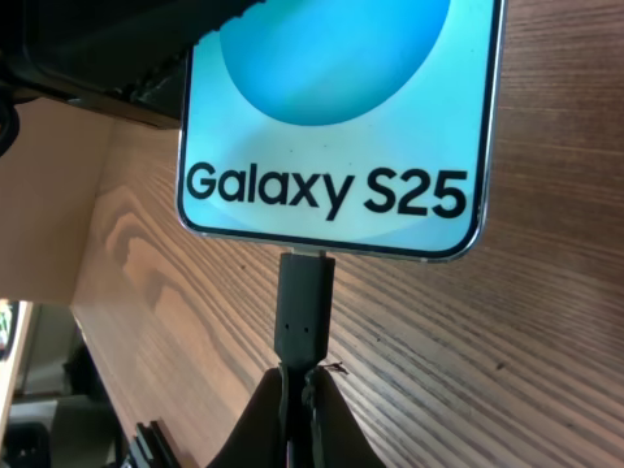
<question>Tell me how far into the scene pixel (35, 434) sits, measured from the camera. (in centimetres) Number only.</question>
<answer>185.0</answer>
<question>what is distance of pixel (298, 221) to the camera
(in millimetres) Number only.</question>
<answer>90</answer>
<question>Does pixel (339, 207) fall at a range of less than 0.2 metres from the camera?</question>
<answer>yes</answer>
